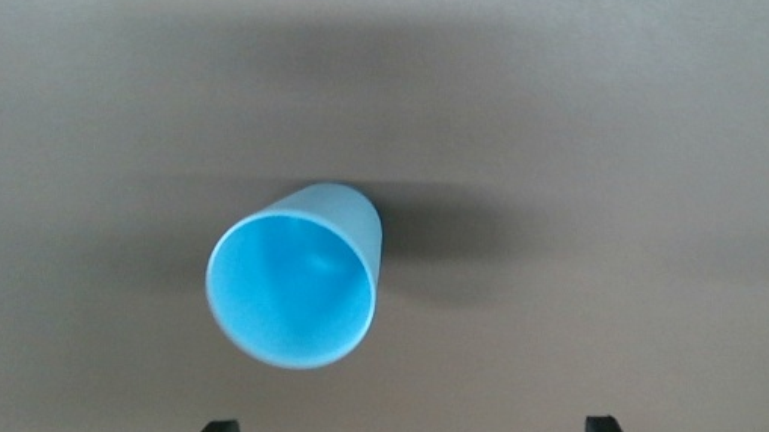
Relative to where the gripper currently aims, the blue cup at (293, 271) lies 0.077 meters left and 0.008 meters up.
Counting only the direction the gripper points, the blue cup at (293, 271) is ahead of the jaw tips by 0.167 meters.
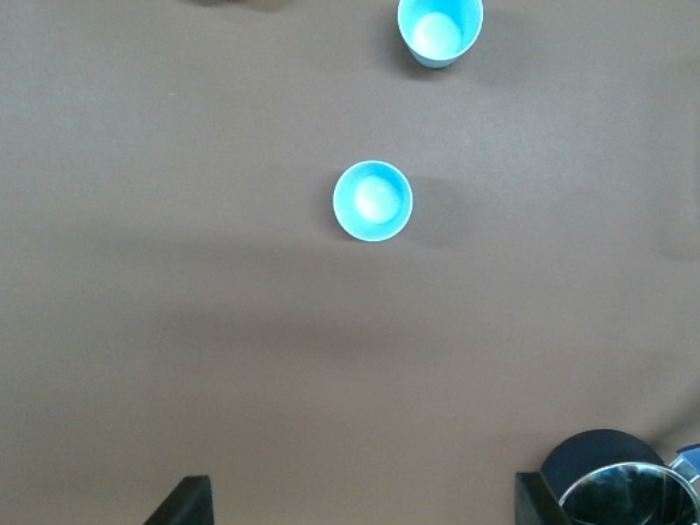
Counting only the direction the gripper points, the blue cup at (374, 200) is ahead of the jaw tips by 0.423 meters.
